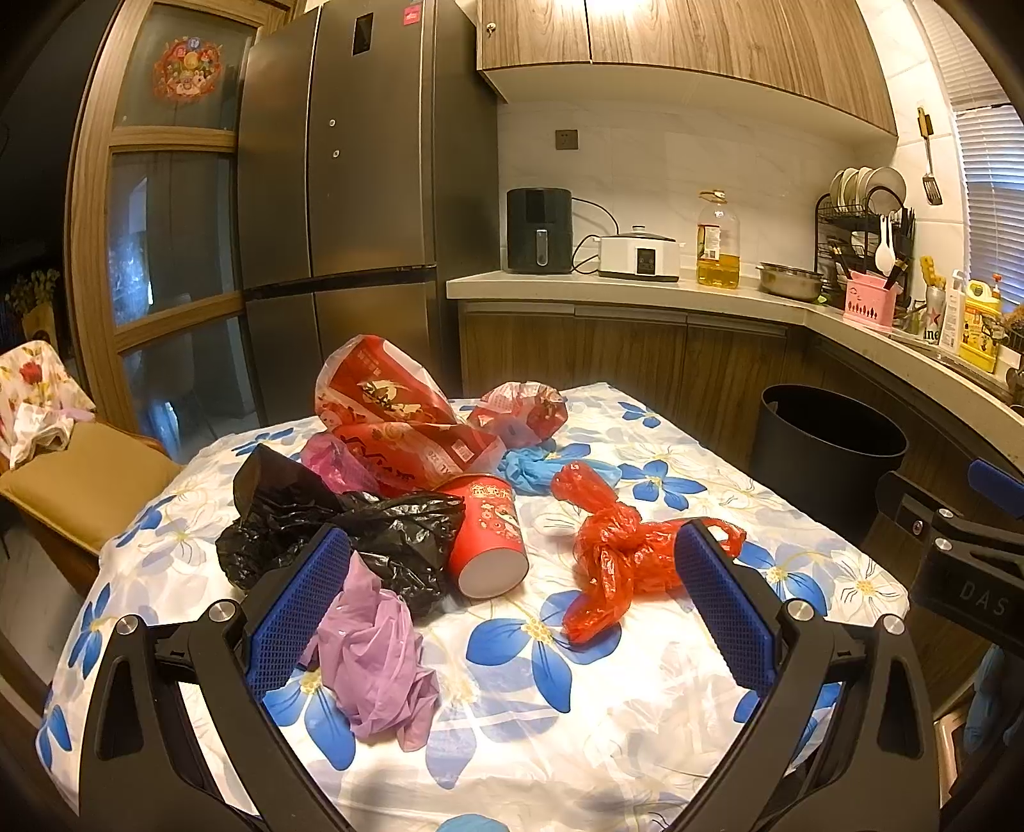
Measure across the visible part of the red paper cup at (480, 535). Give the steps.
Actual size: about 4.7 cm
Opposite edges: (453, 542), (520, 527)
Size in the image = sqrt((520 - 453)^2 + (542 - 527)^2) = 69 px
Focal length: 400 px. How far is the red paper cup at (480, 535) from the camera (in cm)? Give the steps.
Distance from the camera = focal length * actual size / size in the image = 400 * 4.7 / 69 = 27.2 cm
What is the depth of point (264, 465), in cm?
20.1
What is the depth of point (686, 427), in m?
1.030
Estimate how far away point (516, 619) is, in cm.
24.8
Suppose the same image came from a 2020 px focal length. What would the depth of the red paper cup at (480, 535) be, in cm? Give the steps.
Distance from the camera = focal length * actual size / size in the image = 2020 * 4.7 / 69 = 137.6 cm
